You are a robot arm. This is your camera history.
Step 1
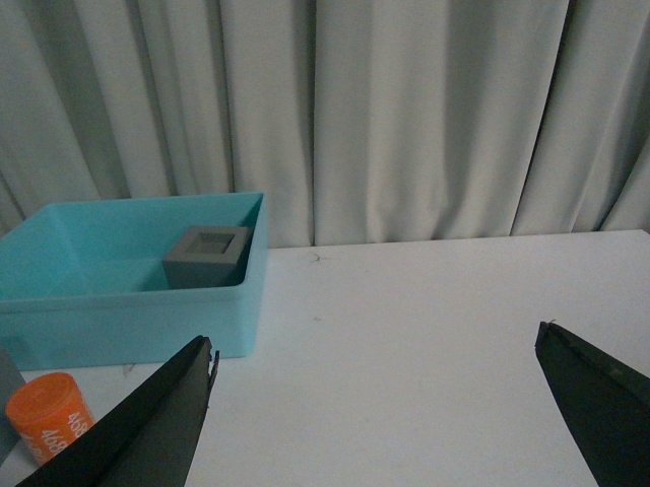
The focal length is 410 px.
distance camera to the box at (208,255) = 479 mm
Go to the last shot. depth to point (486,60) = 499 mm
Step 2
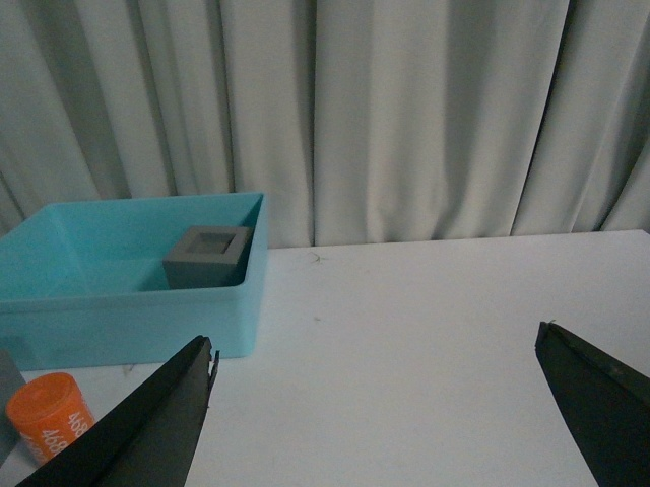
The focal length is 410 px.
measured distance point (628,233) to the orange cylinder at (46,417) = 813 mm
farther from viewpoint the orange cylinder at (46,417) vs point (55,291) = point (55,291)
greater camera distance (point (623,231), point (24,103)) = point (623,231)
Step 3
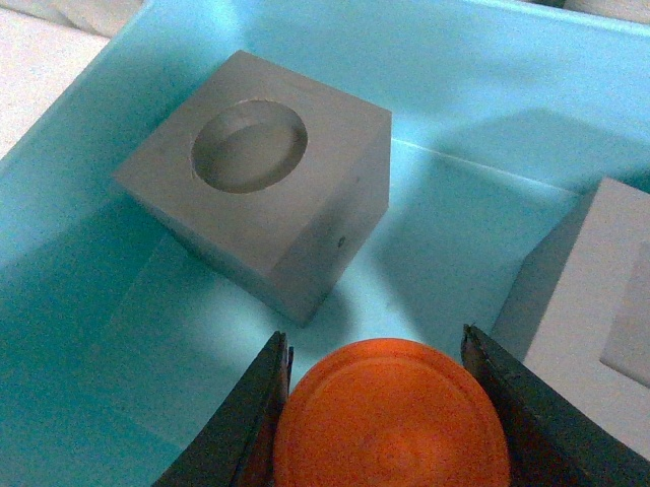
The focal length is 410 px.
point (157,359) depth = 232 mm
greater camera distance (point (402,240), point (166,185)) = point (402,240)
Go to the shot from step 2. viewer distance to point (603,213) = 662 mm
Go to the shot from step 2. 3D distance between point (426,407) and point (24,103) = 598 mm
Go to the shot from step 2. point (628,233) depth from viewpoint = 664 mm
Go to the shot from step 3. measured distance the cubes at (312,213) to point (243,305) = 98 mm
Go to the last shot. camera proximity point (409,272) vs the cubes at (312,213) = the cubes at (312,213)
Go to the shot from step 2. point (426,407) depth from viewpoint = 392 mm
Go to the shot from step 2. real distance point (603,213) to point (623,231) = 50 mm
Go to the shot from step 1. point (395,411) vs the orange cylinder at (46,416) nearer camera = the orange cylinder at (46,416)
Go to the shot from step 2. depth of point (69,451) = 65 mm
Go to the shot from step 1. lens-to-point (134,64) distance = 491 mm
